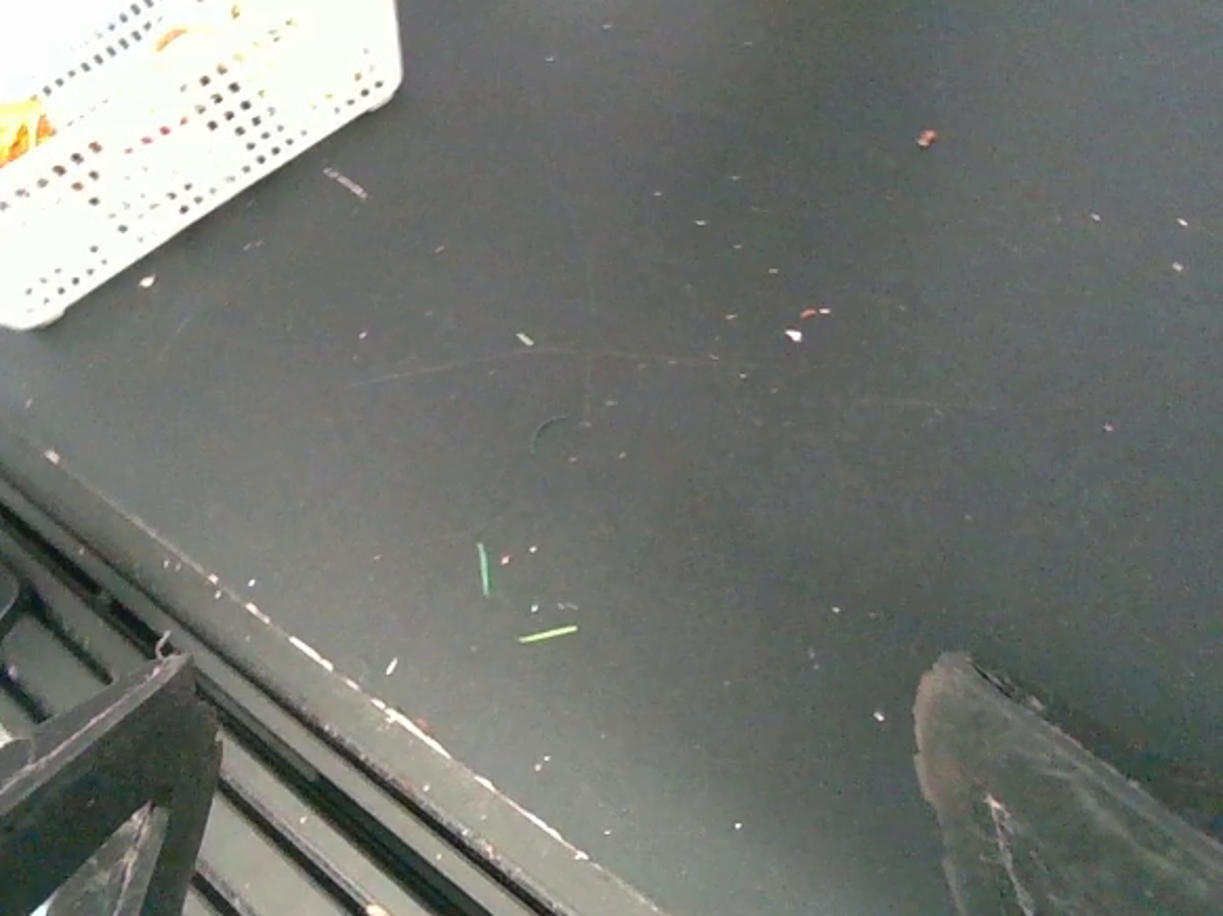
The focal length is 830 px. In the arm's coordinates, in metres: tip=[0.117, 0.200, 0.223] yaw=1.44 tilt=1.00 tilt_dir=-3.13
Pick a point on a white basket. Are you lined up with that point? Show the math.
White basket: at (164, 133)
Where the gripper would land, going straight down: (702, 830)
Gap right in the picture ≈ -0.246 m
Gap up in the picture ≈ 0.325 m
Picture right, in the arm's axes = (cos(yaw), sin(yaw)) = (cos(1.44), sin(1.44)) = (0.130, 0.991)
Picture up, in the arm's axes = (-sin(yaw), cos(yaw)) = (-0.991, 0.130)
Move = gap right × picture right + gap up × picture up = -0.246 × (0.130, 0.991) + 0.325 × (-0.991, 0.130) = (-0.354, -0.202) m
Target = tip + move = (0.117, 0.200) + (-0.354, -0.202) = (-0.237, -0.002) m
Distance to move = √((-0.354)² + (-0.202)²) = 0.408 m
Lined up (within 0.02 m)? 0.408 ≥ 0.02, so no
